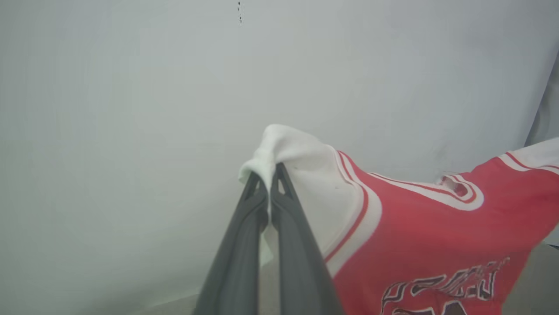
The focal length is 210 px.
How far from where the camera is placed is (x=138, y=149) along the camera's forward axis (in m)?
0.379

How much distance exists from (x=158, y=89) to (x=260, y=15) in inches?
8.77

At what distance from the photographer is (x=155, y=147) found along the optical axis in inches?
15.24

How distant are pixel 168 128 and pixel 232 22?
21.9cm

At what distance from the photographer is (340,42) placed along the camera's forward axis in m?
0.441

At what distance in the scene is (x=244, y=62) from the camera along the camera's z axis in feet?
1.300

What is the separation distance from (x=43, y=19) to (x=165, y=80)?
0.188 m

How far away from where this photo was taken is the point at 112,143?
36.5cm

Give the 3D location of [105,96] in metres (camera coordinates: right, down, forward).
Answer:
(-0.283, -0.088, 0.345)

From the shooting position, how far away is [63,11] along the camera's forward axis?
0.967 ft

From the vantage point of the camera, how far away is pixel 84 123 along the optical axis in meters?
0.345

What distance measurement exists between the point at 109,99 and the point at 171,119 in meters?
0.099

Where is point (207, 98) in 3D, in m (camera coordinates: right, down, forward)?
(-0.129, -0.096, 0.393)

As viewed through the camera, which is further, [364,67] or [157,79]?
[364,67]

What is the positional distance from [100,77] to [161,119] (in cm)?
11.1

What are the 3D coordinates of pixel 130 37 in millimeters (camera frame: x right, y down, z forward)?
(-235, -181, 334)

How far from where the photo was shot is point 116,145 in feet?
1.206

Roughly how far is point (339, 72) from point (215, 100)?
0.870 feet

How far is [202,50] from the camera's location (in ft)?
1.213

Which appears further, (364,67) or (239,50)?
(364,67)
